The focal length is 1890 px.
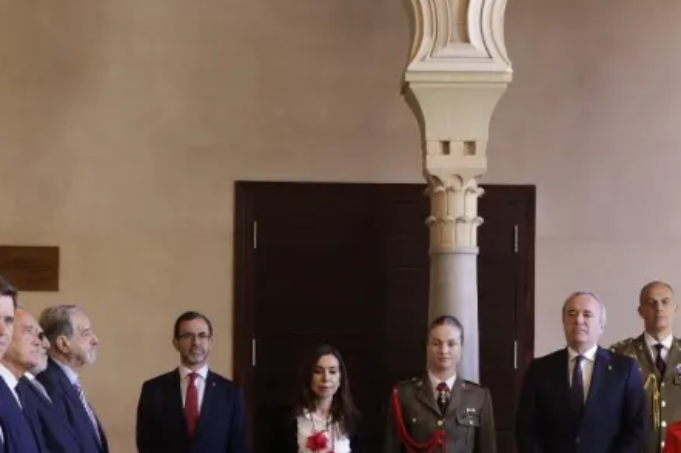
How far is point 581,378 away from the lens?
25.8 ft

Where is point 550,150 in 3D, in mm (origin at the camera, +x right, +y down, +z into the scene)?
(1202, -436, 10762)

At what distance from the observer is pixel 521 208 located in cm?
1074

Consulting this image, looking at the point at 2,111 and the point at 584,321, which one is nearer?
the point at 584,321

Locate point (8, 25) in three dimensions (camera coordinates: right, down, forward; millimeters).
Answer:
(-1861, -1128, 10748)

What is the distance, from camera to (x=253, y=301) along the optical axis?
10.7m

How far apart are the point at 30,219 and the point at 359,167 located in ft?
6.12

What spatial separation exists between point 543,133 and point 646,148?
0.60 metres

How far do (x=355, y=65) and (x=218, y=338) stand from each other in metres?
1.73

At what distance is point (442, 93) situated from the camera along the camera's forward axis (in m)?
8.45

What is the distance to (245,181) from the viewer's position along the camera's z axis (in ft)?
35.2

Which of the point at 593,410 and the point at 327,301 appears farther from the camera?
the point at 327,301

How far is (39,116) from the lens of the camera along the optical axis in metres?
10.7

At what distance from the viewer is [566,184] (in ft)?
35.3

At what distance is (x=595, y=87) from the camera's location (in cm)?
1080

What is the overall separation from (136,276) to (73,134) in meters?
0.87

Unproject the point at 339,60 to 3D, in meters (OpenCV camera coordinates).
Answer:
(0.00, -0.94, 10.77)

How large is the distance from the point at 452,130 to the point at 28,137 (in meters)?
3.18

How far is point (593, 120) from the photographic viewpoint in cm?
1078

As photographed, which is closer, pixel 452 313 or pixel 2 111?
pixel 452 313

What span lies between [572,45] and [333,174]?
1.56 metres
